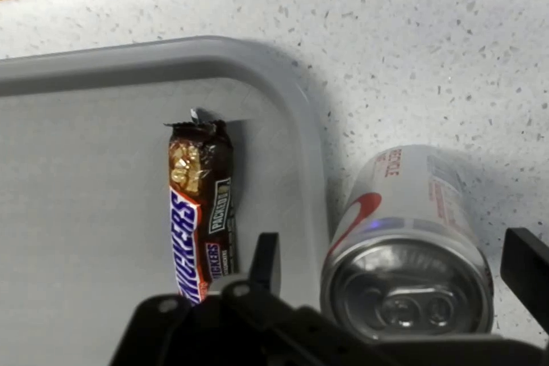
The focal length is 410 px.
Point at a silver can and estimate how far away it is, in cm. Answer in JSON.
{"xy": [407, 277], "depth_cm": 13.1}
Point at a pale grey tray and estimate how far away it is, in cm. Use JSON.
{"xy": [58, 240], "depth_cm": 28.7}
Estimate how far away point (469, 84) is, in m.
0.200
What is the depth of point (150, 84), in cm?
23.0
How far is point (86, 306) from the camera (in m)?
0.305
